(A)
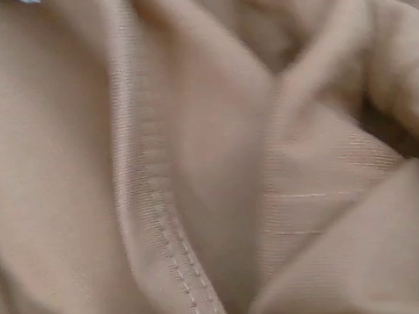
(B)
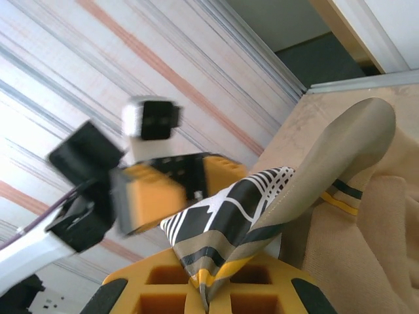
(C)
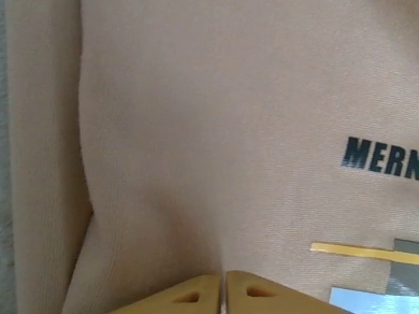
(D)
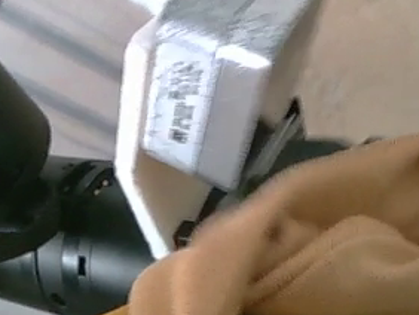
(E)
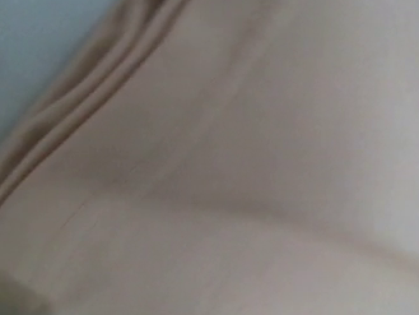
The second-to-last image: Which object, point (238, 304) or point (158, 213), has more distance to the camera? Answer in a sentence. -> When point (238, 304) and point (158, 213) are compared by camera distance, the farther is point (158, 213).
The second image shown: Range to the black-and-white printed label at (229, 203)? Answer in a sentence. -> The scene depth at the black-and-white printed label at (229, 203) is 7.6 cm.
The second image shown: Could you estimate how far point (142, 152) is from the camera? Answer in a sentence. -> Seen from the camera, point (142, 152) lies at a depth of 26.0 cm.
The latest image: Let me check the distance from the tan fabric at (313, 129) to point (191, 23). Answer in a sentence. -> The segment joining the tan fabric at (313, 129) and point (191, 23) has a length of 4.3 cm.
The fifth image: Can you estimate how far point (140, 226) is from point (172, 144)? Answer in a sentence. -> The actual distance between point (172, 144) and point (140, 226) is close to 1.9 cm.
